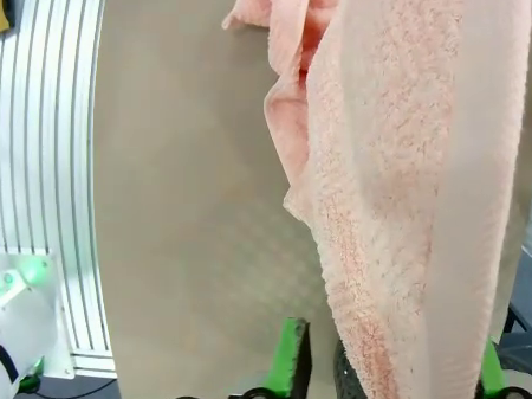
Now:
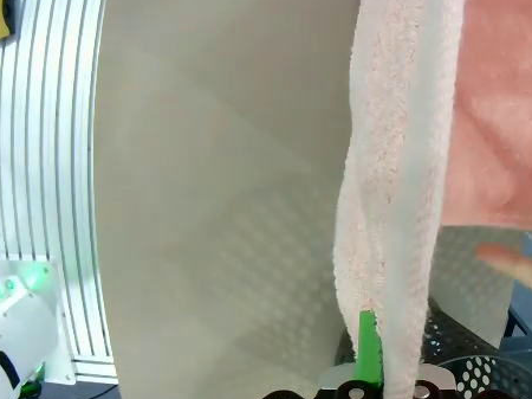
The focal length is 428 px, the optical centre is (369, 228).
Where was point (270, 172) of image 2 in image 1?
[270, 165]
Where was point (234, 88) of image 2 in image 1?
[235, 81]
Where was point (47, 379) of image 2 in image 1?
[46, 373]
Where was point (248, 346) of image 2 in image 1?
[248, 340]
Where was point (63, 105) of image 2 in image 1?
[62, 99]
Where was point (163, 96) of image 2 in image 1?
[163, 89]
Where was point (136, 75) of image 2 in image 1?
[136, 67]
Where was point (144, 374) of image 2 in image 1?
[143, 369]
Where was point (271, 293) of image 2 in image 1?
[271, 287]
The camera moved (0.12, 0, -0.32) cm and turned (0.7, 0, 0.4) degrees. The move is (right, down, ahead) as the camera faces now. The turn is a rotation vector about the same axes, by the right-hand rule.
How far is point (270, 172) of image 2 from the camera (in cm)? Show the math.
In image 1: (270, 165)
Lens distortion: small
With the camera's turn undone = (270, 165) rotated by (-0.7, 0, -0.4) degrees = (270, 171)
Shift in y = 171 - 172 = -1 px, too small to triangulate
Estimated depth: about 49.8 cm
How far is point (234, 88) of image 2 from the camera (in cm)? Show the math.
In image 1: (235, 81)
Lens distortion: too large to triangulate
Estimated depth: about 45.9 cm
